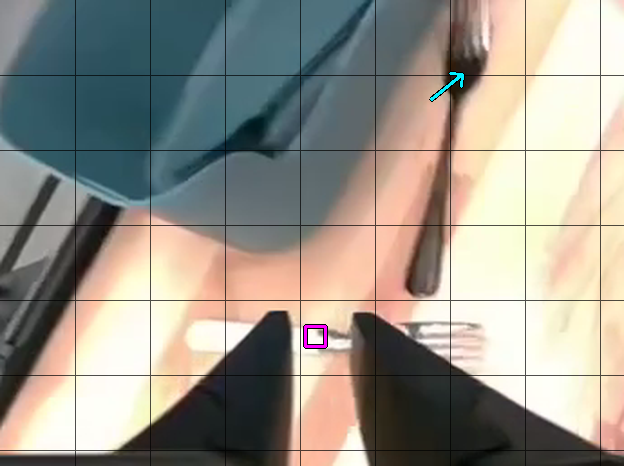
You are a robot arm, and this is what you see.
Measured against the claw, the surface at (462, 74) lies right.
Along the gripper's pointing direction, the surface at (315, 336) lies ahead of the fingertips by seven inches.
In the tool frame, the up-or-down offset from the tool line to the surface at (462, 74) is one inch up.
